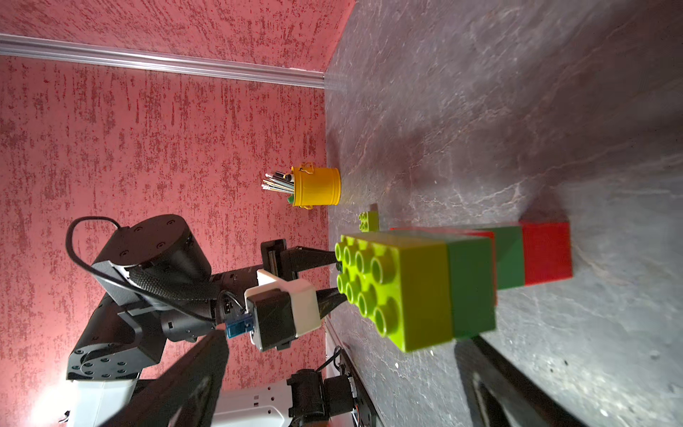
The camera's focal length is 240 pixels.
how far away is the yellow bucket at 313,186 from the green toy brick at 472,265 about 504 mm
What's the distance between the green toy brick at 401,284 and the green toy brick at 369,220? about 315 mm
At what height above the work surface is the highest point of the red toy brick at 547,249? about 33 mm
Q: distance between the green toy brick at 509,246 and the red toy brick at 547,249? about 27 mm
